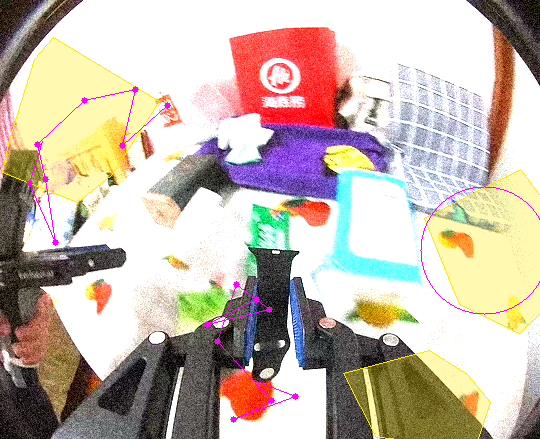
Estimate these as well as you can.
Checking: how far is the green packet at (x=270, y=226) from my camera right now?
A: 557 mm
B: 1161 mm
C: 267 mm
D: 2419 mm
C

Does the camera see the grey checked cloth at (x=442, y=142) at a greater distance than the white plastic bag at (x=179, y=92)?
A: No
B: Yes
A

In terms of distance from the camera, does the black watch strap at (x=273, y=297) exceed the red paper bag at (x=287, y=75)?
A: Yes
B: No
B

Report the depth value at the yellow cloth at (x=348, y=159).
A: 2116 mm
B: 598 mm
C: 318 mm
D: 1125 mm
C

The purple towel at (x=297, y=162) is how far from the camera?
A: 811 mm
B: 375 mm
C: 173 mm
B

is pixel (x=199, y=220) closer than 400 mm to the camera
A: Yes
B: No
A

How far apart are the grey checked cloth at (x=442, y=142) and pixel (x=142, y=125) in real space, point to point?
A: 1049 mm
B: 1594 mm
A

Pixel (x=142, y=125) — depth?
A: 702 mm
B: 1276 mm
A

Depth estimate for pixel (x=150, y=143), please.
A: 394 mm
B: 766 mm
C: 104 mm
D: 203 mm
B

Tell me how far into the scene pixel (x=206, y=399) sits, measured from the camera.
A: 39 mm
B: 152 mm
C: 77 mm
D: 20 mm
A

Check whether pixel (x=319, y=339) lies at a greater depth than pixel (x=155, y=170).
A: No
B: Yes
A

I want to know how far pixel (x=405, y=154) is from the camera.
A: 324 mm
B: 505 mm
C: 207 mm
A

